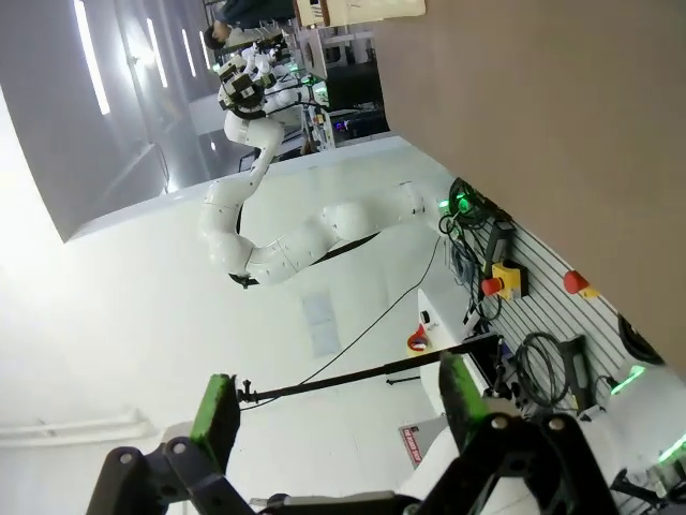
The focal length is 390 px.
Prompt: Figure out whether the spot at pixel column 118, row 303 or the spot at pixel column 121, row 145 is nearer the camera. Reply in plain English.
Response: Looks like the spot at pixel column 118, row 303.

Prompt: Find the distance between the spot at pixel column 243, row 82 and the camera. Answer in meters. Roughly is fine. Reply in plain English.
Response: The depth is 0.9 m.

Prompt: Hey, which is nearer the camera, the spot at pixel column 311, row 466 or the spot at pixel column 105, row 227? Reply in plain English.
Response: The spot at pixel column 105, row 227 is nearer the lens.

Prompt: The spot at pixel column 77, row 490 closer than the spot at pixel column 594, row 199? (Y/N)
Response: N

